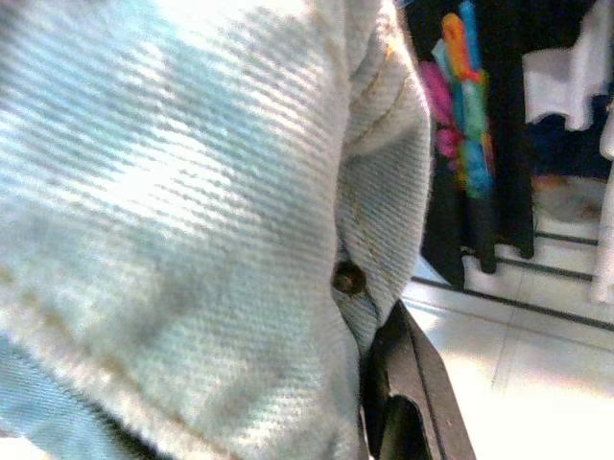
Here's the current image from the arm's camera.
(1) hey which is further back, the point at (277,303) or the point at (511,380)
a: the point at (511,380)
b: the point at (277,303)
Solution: a
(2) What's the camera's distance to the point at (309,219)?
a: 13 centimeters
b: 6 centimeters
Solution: b
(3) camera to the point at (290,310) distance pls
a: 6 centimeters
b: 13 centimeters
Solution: a
